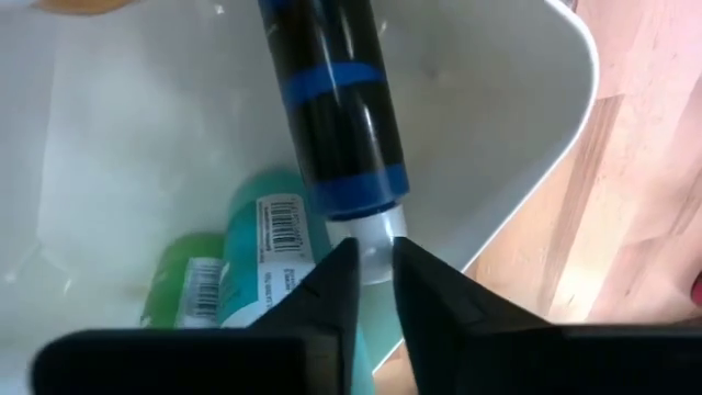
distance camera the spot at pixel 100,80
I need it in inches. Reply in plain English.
Relative to the camera, the spot at pixel 100,80 sits at a depth of 5.0 inches.

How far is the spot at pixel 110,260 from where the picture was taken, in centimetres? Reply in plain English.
The distance between the lens and the spot at pixel 110,260 is 17.2 centimetres.

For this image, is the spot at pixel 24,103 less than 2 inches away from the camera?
no

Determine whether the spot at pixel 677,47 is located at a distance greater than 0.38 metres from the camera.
no

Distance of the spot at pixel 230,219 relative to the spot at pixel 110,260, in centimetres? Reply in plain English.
The distance from the spot at pixel 110,260 to the spot at pixel 230,219 is 6.8 centimetres.

